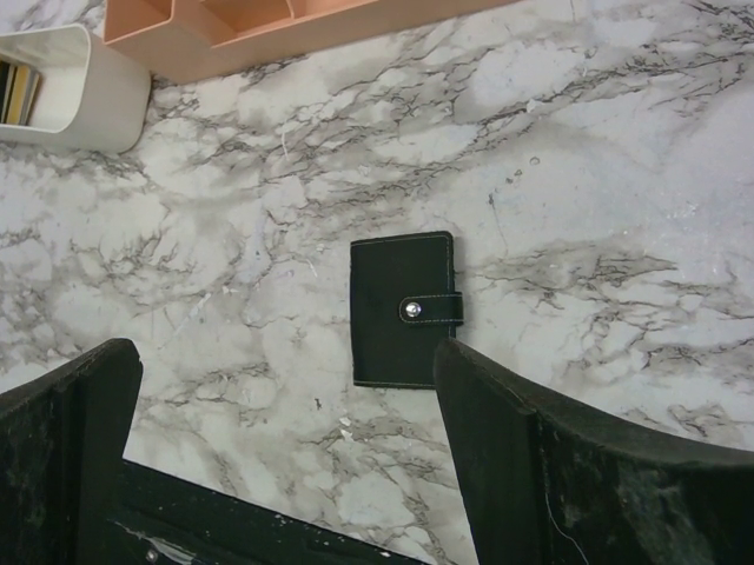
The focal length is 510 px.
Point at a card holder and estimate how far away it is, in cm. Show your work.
Location: (404, 297)
Opposite edges: (406, 234), (406, 387)
Span in pixels = 387 − 234 = 153 px
Real span ≈ 10.4 cm
Distance = focal length × real span ÷ span in pixels = 510 × 10.4 ÷ 153 = 34.7 cm
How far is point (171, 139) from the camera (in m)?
0.505
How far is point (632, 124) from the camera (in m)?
0.299
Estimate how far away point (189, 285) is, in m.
0.478
